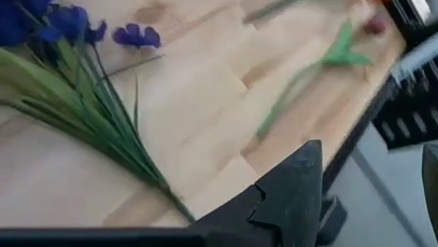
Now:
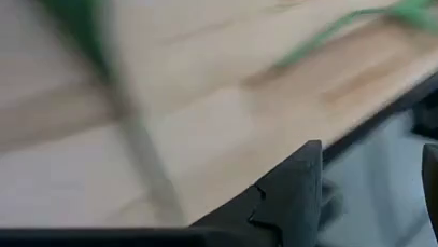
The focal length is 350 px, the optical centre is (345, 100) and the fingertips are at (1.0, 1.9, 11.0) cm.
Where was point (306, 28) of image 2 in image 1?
[269, 99]
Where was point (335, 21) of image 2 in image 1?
[287, 85]
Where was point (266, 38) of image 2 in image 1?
[244, 116]
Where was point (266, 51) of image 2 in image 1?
[249, 125]
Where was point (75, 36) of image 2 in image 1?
[125, 166]
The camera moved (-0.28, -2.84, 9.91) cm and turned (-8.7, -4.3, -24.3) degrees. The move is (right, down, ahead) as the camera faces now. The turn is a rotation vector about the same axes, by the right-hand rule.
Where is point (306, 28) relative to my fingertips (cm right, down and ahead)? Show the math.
Same point in image 1: (269, 99)
Lens distortion: small
Without the rotation = (269, 99) rotated by (8.7, 4.3, 24.3) degrees = (313, 21)
Shift in x = 313 - 306 = 7 px, too small to triangulate
Depth: about 30.0 cm
Right of the camera = (x - centre x) * depth / focal length = (306 - 345) * 30.0 / 350 = -3.3 cm
Down from the camera = (y - centre y) * depth / focal length = (28 - 100) * 30.0 / 350 = -6.2 cm
Offset = (right, down, depth) - fingertips = (-3.3, -6.2, 30.0) - (1.0, 1.9, 11.0) = (-4.3, -8.1, 19.0) cm
If I closed now, would that point be between the fingertips? no
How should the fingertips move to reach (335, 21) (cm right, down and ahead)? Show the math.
Same point in image 1: (287, 85)
Lens distortion: small
Without the rotation = (287, 85) rotated by (8.7, 4.3, 24.3) degrees = (335, 15)
Shift in y = 15 - 21 = -6 px, too small to triangulate
Depth: about 32.2 cm
Right of the camera = (x - centre x) * depth / focal length = (335 - 345) * 32.2 / 350 = -0.9 cm
Down from the camera = (y - centre y) * depth / focal length = (21 - 100) * 32.2 / 350 = -7.3 cm
Offset = (right, down, depth) - fingertips = (-0.9, -7.3, 32.2) - (1.0, 1.9, 11.0) = (-1.9, -9.2, 21.2) cm
If I closed now, would that point be between the fingertips? no
